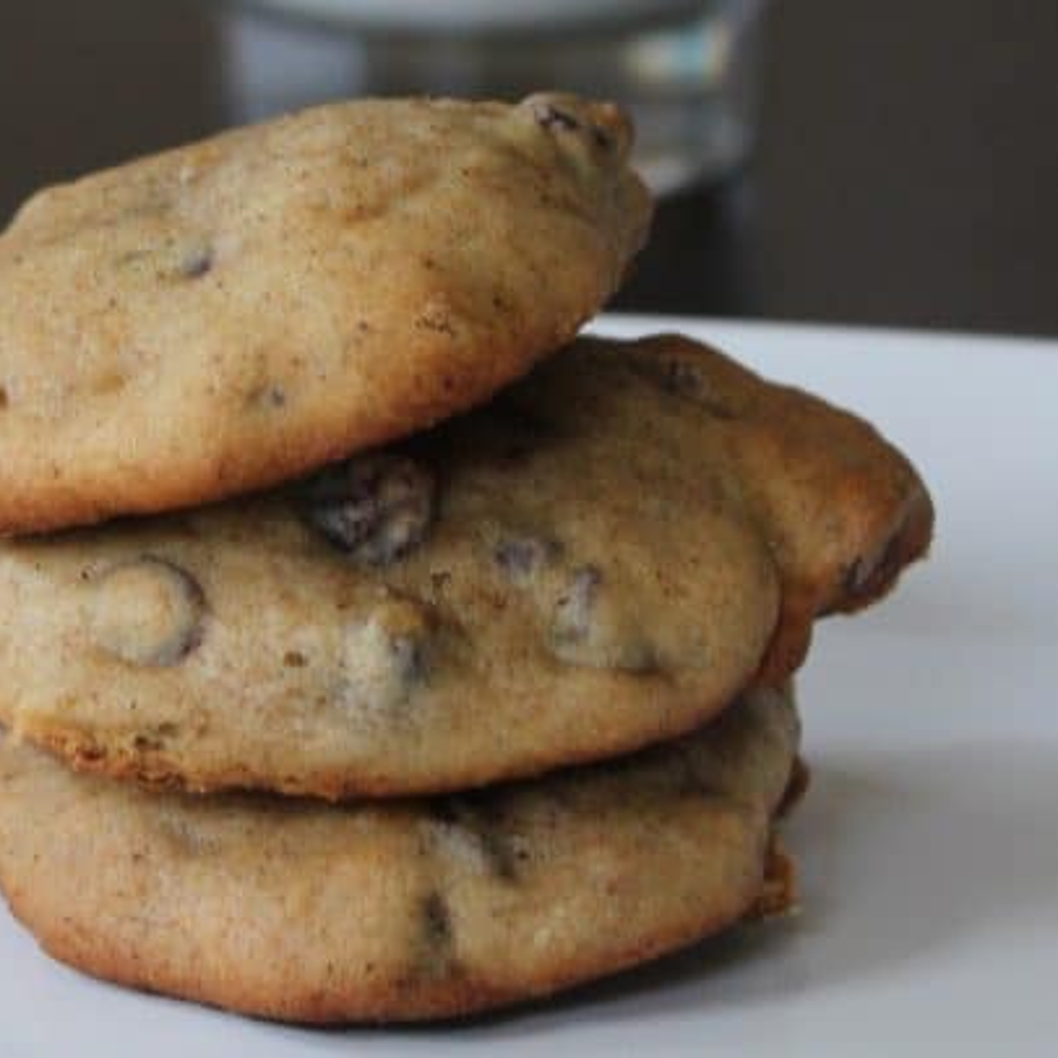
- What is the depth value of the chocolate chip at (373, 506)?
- roughly 0.341 m
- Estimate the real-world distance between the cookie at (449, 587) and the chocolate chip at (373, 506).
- roughly 0.008 m
